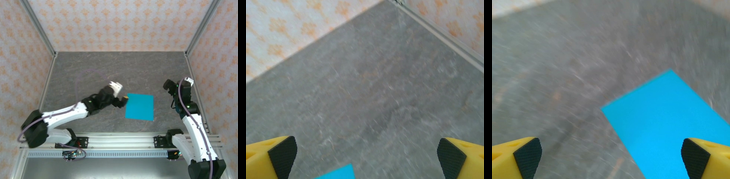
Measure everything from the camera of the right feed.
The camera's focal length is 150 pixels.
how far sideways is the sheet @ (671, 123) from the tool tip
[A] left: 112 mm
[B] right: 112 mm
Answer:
[B] right: 112 mm
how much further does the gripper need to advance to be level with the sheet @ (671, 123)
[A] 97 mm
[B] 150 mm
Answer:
[B] 150 mm
